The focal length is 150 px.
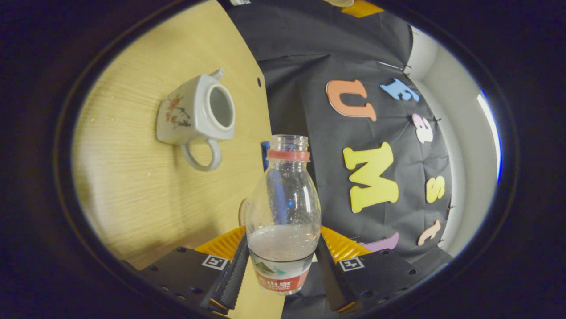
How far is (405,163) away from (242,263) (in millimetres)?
989

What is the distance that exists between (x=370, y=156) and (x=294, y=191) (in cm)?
76.4

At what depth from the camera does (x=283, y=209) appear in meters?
0.094

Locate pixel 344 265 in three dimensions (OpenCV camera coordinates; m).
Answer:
(0.037, 0.072, 0.056)

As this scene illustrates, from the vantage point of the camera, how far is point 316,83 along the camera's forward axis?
78.5 cm

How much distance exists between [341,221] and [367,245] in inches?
10.16

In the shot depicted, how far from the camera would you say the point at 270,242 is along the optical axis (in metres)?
0.091

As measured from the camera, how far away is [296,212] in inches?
3.72

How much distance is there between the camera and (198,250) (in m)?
0.073

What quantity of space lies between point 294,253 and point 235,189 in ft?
0.688

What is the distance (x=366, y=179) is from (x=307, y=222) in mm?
718

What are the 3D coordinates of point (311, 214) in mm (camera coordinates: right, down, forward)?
(22, 47, 98)

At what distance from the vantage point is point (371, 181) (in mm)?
659

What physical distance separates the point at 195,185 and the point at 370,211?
0.800 m

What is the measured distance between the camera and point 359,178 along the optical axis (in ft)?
2.206

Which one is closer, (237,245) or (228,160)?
(237,245)

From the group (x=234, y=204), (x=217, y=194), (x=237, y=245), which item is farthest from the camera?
(x=234, y=204)

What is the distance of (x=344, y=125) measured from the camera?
73.7 centimetres

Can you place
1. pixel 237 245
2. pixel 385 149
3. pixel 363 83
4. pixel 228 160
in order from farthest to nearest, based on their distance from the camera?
pixel 363 83, pixel 385 149, pixel 228 160, pixel 237 245

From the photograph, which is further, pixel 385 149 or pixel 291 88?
pixel 291 88

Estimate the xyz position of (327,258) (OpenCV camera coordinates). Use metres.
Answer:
(0.031, 0.079, 0.073)

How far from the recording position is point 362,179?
0.669 m
